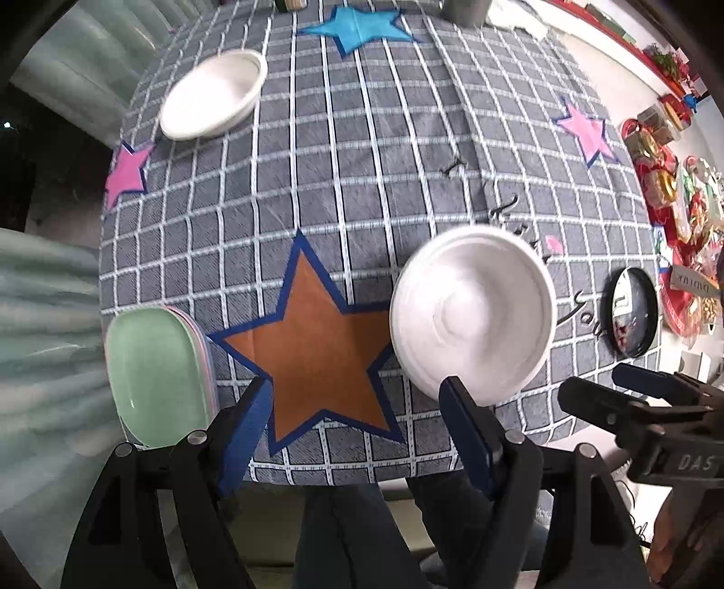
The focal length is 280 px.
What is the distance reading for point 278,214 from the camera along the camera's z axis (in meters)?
0.218

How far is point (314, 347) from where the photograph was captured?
8.49 inches

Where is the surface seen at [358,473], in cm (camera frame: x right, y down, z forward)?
(0.0, 14.9, 21.0)

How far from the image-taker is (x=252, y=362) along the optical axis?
0.217 metres

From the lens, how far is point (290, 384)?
8.47 inches

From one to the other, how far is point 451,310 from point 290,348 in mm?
128

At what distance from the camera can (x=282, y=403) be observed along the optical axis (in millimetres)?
215

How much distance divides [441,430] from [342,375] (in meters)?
0.098

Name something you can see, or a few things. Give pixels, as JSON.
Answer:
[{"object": "grey checked cloth", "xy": [362, 181]}, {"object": "can", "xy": [465, 11]}, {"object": "white plate", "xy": [472, 312]}, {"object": "white bowl", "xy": [212, 94]}]

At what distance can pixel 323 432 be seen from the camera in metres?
0.213

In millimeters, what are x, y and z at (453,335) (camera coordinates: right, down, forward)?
(69, 23, 193)

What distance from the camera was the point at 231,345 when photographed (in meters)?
0.218

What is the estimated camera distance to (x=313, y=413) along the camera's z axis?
0.214 metres

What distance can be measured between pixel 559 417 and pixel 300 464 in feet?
0.790

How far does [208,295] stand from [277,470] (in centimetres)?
17.1
